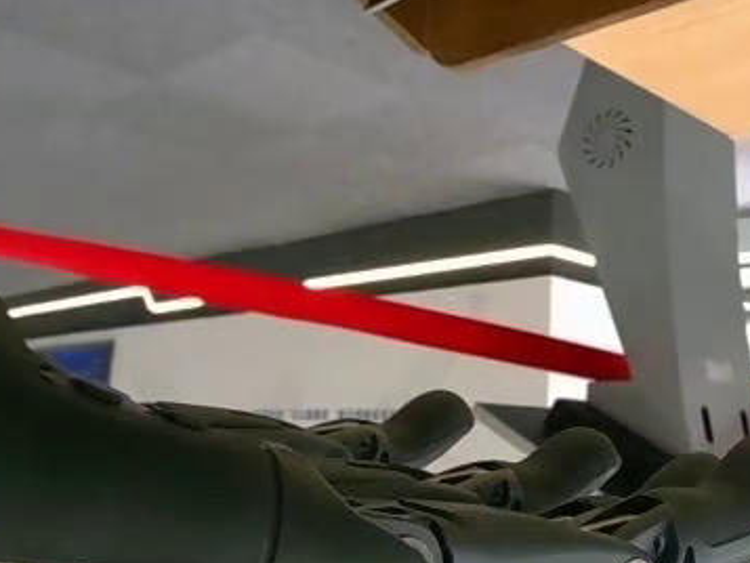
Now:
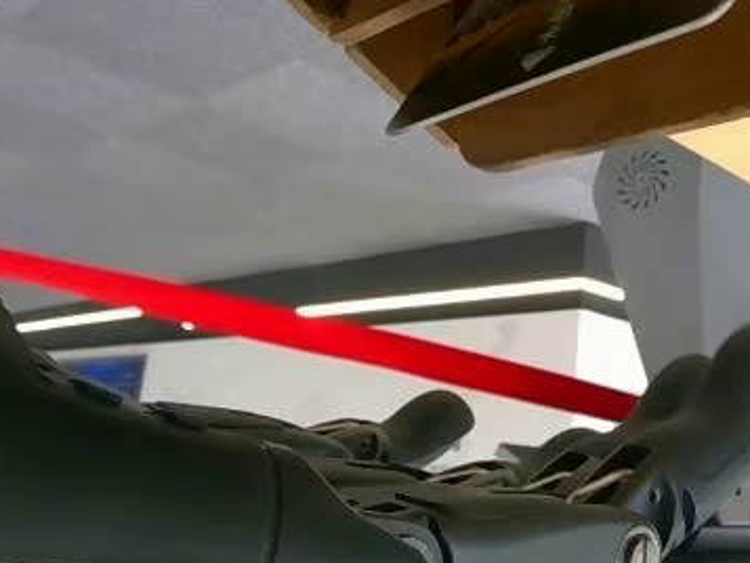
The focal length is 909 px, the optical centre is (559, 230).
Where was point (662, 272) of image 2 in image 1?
[630, 231]
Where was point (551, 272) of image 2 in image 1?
[521, 240]
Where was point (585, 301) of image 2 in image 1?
[555, 267]
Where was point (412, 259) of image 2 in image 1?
[382, 233]
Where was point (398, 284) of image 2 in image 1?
[368, 259]
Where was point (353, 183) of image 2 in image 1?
[319, 158]
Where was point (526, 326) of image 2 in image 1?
[498, 293]
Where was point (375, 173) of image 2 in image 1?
[344, 147]
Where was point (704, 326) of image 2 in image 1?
[673, 287]
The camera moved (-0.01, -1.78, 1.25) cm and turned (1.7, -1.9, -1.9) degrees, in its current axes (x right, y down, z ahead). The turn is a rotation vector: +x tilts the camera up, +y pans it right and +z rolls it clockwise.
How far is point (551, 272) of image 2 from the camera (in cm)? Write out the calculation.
Same point in image 1: (521, 240)
Lens distortion: small
With the camera's turn undone = (521, 240) rotated by (-1.7, 1.9, 1.9) degrees = (550, 266)
Shift in y = 266 - 272 = -6 px, too small to triangulate
Depth by eye ≈ 374.5 cm
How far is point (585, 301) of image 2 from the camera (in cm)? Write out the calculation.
Same point in image 1: (555, 267)
Lens distortion: small
With the camera's turn undone = (555, 267) rotated by (-1.7, 1.9, 1.9) degrees = (583, 294)
Shift in y = 294 - 301 = -7 px, too small to triangulate
Depth by eye ≈ 366.5 cm
